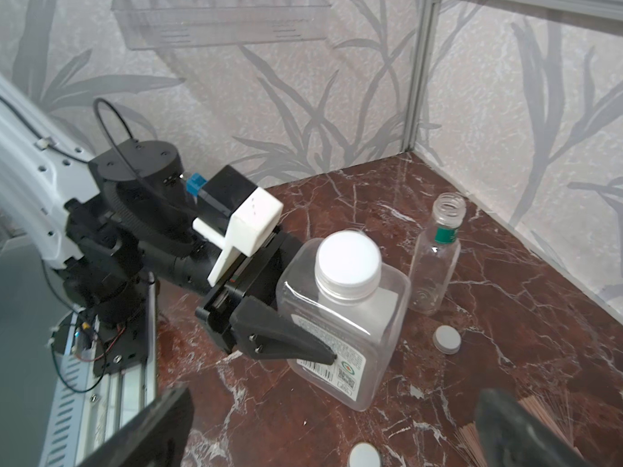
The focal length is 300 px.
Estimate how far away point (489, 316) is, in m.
0.513
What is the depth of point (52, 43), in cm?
53.2
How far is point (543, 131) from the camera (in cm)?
58.3
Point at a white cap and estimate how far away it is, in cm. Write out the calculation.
Location: (347, 259)
Edge pixels: (315, 261), (381, 271)
Span in the image = sqrt((381 - 315)^2 + (271 - 261)^2) = 67 px
True span ≈ 3.9 cm
Distance = focal length * true span / span in the image = 300 * 3.9 / 67 = 17.5 cm
